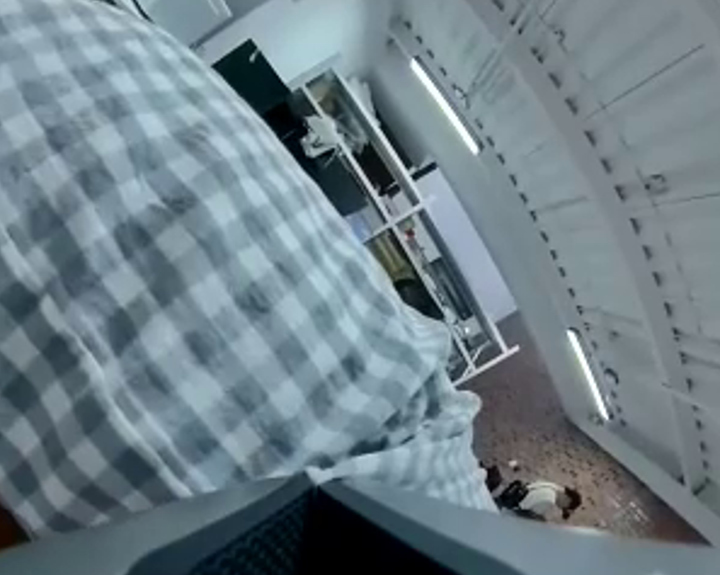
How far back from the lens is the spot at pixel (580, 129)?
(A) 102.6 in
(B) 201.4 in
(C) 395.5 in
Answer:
(A) 102.6 in
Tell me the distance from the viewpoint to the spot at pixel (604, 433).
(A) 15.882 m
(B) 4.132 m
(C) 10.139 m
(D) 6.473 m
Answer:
(B) 4.132 m
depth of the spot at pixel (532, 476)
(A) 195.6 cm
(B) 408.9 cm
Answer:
(B) 408.9 cm
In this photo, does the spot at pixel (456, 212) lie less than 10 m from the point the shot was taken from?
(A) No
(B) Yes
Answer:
(B) Yes
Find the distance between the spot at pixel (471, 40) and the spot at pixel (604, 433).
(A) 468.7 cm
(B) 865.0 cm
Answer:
(A) 468.7 cm
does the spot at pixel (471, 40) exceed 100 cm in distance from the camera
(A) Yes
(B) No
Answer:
(A) Yes
